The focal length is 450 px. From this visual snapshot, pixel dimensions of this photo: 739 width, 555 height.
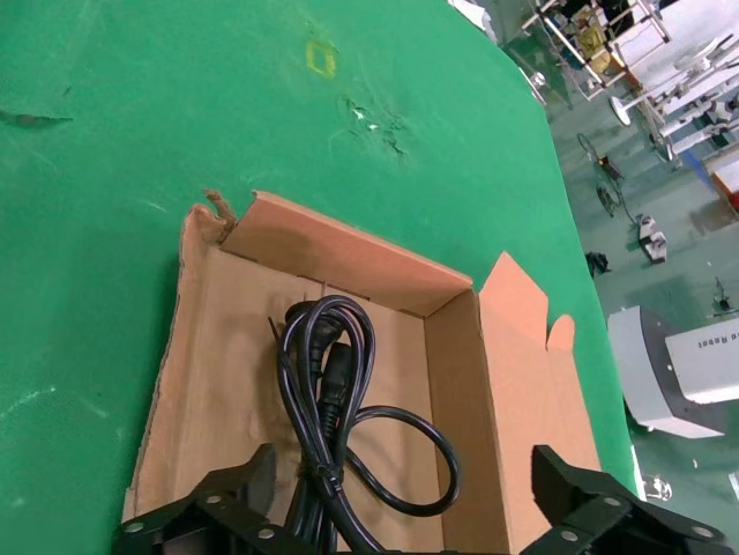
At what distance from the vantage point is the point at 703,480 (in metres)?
2.493

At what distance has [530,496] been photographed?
0.314 metres

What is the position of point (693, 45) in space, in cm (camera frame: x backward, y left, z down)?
(-469.5, -337.3, -246.0)

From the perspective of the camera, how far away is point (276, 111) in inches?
14.03

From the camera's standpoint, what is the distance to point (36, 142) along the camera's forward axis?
231 mm

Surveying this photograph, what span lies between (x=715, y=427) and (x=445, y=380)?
8.080ft

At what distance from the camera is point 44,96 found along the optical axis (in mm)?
234

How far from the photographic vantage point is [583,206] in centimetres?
311.2

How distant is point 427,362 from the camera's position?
1.152 feet

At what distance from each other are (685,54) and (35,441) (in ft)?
20.607

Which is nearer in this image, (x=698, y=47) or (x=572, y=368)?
(x=572, y=368)

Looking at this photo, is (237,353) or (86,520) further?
(237,353)

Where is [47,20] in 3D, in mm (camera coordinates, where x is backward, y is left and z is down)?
(-249, 180, -145)

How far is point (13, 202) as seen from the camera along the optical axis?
215 millimetres

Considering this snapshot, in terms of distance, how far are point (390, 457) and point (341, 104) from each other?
0.304 meters

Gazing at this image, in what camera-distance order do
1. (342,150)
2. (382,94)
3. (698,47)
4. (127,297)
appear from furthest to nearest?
(698,47), (382,94), (342,150), (127,297)

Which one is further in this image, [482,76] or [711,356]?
[711,356]

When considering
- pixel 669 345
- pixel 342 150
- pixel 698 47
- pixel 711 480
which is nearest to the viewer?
pixel 342 150

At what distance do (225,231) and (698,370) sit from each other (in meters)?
2.351

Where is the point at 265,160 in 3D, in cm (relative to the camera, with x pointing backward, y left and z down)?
(-33.0, 7.8, -8.8)

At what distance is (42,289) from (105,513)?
0.105 metres

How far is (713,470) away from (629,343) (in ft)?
4.358

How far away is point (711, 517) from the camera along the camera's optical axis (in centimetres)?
236.3
